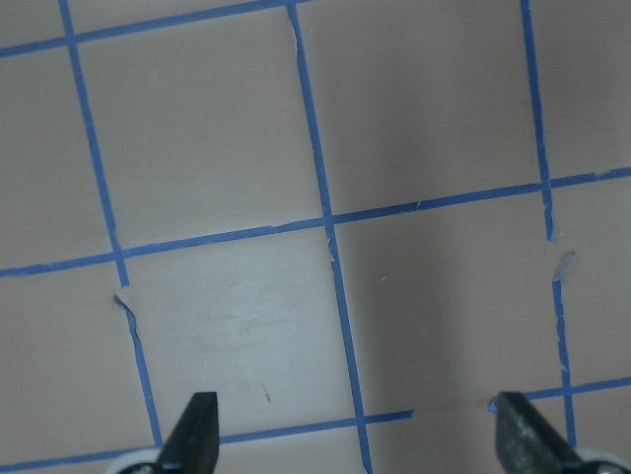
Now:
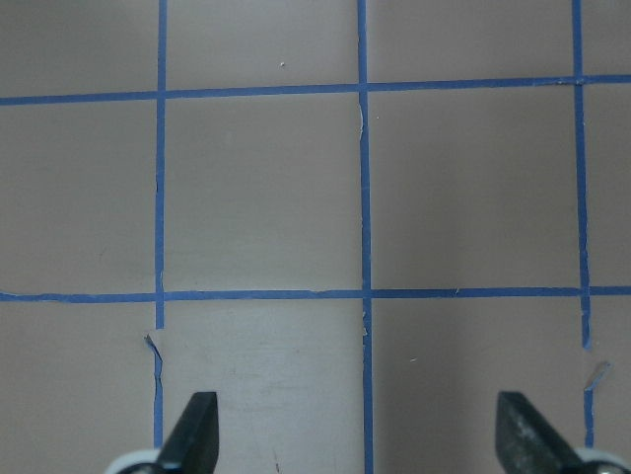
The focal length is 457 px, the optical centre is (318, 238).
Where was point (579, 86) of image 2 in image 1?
out of view
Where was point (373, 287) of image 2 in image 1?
[334, 213]
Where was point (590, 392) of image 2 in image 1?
[558, 282]
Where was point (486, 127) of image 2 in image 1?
[430, 24]
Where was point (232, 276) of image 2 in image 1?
[188, 223]
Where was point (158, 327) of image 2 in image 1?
[123, 285]
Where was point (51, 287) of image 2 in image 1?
[5, 263]
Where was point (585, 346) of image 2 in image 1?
[549, 238]
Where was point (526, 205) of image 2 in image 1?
[480, 104]
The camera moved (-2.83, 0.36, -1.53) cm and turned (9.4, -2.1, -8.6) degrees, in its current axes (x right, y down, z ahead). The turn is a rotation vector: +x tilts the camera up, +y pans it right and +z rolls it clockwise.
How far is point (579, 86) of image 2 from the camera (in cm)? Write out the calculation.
In image 1: out of view, so can't triangulate
Depth by eye ≈ 51.7 cm
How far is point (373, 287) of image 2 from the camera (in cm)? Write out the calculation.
In image 1: (334, 213)
Lens distortion: small
Without the rotation = (334, 213) rotated by (-9.4, 2.1, 8.6) degrees = (349, 292)
Disparity in x = 349 - 373 = -24 px
Pixels from centre = 349 - 318 = 31 px
Depth = (focal length * move right - pixels from centre * move ahead) / disparity = (457 * (-2.83) - 31 * (-1.53)) / (-24) = (-1293.31 - (-47.43)) / (-24) = -1245.88 / (-24) = 51.9 cm
